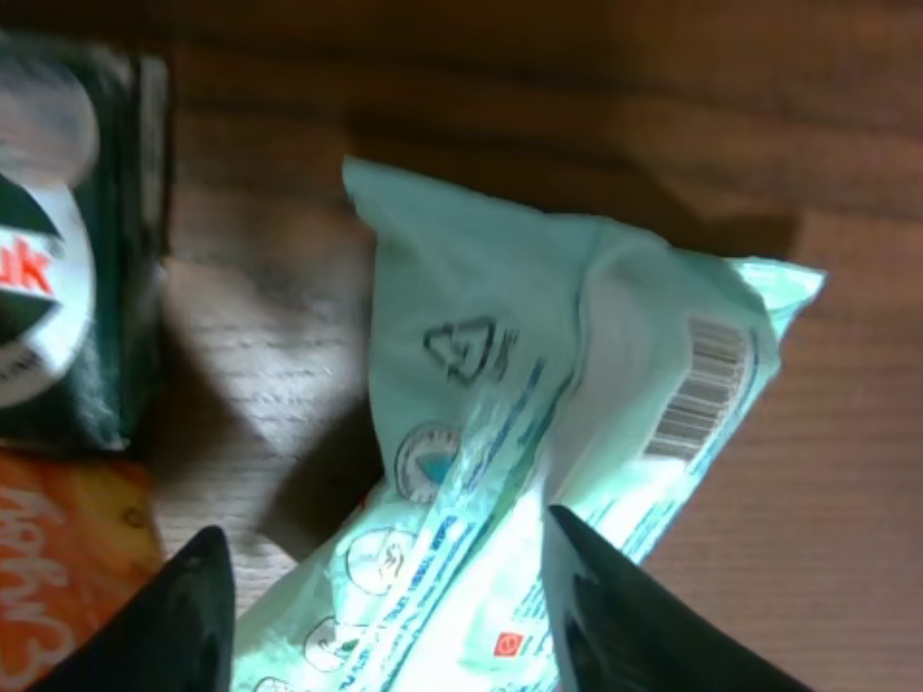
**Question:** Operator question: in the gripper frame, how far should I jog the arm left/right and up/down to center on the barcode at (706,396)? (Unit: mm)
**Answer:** right 54 mm, then up 22 mm

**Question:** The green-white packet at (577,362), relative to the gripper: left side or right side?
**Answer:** right

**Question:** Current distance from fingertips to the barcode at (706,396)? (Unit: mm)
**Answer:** 60 mm

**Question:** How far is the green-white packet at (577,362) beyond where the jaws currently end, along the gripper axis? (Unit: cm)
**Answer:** 2.1 cm

